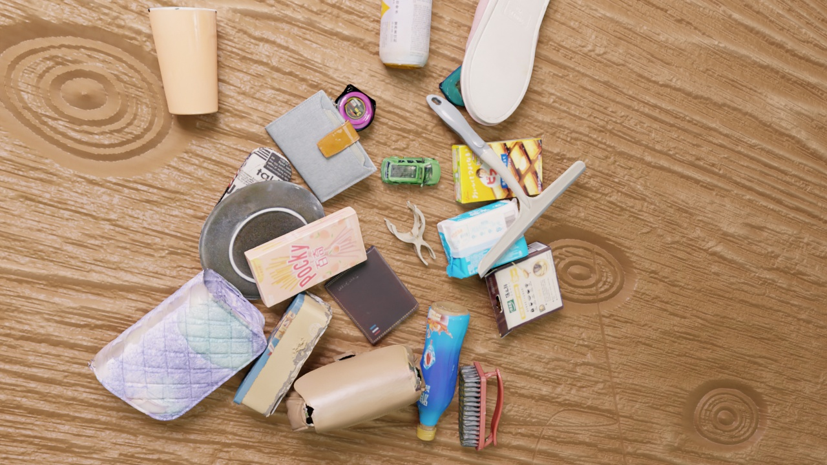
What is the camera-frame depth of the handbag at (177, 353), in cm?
77.8
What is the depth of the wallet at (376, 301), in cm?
89.5
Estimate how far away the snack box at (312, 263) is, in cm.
81.0
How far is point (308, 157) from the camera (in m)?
0.780
